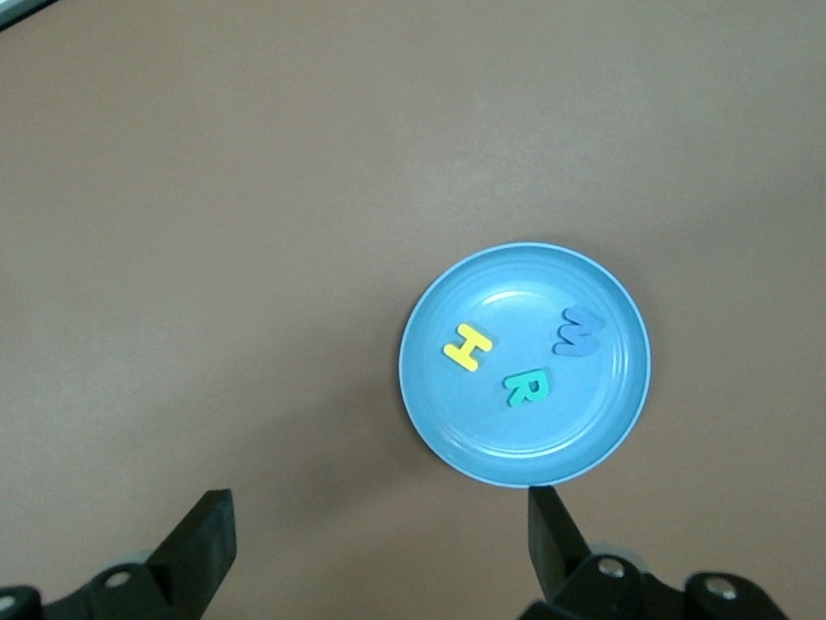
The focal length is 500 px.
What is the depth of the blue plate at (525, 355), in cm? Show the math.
True size ~ 19.7 cm
Edge pixels: (399, 364), (649, 364)
Size in pixels = 649 - 399 = 250 px
Distance from the camera = focal length * true size / size in pixels = 500 * 19.7 / 250 = 39.4 cm
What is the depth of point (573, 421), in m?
0.416
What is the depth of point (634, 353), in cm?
39.9
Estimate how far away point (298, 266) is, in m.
0.419
